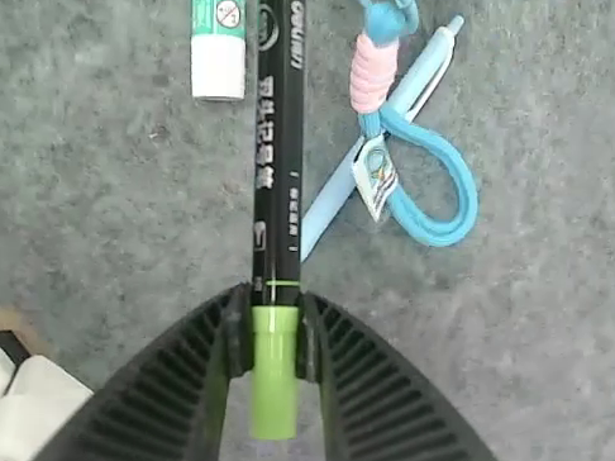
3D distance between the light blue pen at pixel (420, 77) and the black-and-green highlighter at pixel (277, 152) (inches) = 5.8
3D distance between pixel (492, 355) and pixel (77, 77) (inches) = 8.9
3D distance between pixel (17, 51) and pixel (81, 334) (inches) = 4.1
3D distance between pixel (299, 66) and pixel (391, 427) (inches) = 3.3
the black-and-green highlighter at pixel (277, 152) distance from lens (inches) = 5.1
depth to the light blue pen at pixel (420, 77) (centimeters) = 25.5
